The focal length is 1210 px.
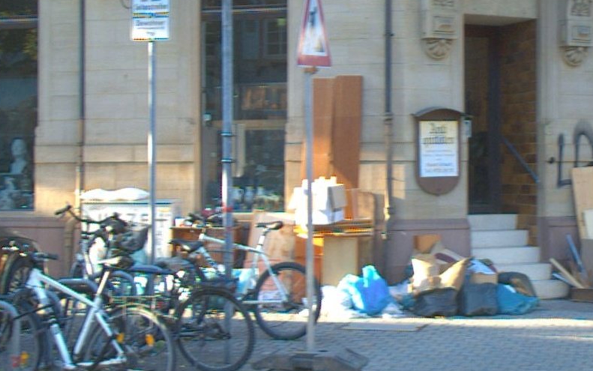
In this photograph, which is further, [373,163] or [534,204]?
[534,204]

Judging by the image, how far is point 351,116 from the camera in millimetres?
13981

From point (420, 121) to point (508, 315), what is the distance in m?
2.52

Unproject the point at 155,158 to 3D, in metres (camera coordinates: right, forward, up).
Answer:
(-1.69, 14.78, 0.31)

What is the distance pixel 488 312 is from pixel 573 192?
279cm

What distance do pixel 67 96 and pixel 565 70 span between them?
618 centimetres

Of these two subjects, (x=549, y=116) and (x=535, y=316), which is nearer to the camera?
(x=535, y=316)

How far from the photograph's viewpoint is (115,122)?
14975 millimetres

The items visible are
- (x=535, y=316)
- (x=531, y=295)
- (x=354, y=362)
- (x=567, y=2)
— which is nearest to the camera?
(x=354, y=362)

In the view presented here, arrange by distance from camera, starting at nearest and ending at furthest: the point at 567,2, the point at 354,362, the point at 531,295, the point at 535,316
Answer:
the point at 354,362 < the point at 535,316 < the point at 531,295 < the point at 567,2

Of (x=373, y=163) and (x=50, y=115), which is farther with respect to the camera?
(x=50, y=115)

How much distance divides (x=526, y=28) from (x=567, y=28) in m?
0.62

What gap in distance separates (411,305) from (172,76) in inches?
158

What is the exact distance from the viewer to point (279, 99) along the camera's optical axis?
571 inches

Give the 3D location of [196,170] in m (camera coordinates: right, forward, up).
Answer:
(-1.20, 14.69, 0.18)

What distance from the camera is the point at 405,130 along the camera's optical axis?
45.6 ft

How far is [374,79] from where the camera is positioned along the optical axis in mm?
13975

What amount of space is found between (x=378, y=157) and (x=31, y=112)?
5.48 m

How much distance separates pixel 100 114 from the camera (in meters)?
15.0

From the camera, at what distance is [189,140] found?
48.2 ft

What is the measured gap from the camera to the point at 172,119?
1475 cm

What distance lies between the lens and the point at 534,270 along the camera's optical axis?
14399 millimetres

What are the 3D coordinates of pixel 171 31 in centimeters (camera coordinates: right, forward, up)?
(-122, 1197, 144)
